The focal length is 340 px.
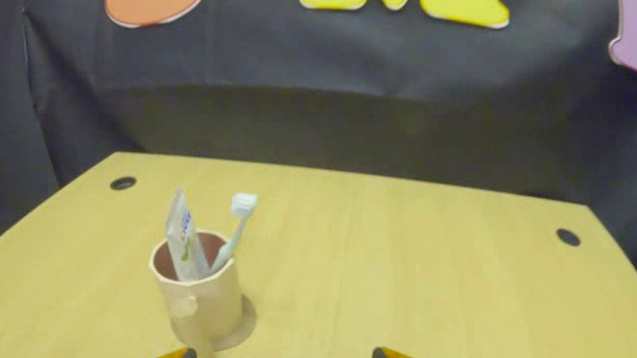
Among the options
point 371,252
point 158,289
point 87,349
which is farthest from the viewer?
point 371,252

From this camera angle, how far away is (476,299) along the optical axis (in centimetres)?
35.8

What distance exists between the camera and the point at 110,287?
0.343 meters

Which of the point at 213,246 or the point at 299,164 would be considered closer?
the point at 213,246

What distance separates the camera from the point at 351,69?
53.7 centimetres

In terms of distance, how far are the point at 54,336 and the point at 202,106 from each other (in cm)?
51.8

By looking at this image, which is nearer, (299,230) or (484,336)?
(484,336)

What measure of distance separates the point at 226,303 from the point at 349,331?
0.139 metres

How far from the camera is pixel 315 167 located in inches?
25.48

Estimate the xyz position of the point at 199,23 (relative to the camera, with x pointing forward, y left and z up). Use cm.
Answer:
(53.6, 21.0, 33.9)

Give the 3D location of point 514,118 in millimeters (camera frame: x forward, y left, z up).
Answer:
(514, -349, 131)

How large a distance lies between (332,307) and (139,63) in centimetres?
62.7

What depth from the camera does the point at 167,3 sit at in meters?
0.523

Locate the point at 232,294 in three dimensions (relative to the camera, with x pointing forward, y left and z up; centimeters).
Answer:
(26.8, 7.5, -11.4)

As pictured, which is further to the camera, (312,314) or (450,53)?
(450,53)

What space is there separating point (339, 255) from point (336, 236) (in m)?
0.042

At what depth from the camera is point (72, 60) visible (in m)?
0.576

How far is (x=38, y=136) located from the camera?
24.78 inches

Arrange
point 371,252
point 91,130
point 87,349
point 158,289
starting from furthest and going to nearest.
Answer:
point 91,130, point 371,252, point 158,289, point 87,349

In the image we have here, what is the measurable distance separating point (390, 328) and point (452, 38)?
496 mm

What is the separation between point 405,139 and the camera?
58.7 cm

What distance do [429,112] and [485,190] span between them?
8.46 inches

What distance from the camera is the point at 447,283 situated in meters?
0.386
